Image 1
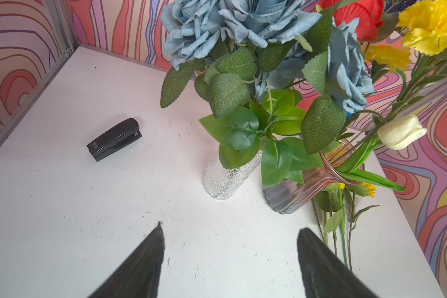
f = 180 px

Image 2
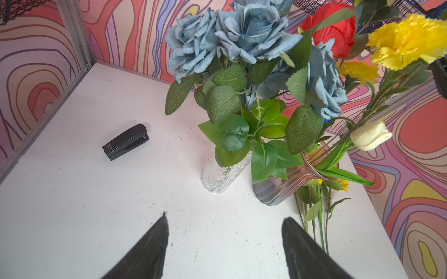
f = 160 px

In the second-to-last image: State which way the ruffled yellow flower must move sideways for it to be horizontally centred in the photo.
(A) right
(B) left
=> B
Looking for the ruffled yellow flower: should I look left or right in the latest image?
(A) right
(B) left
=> A
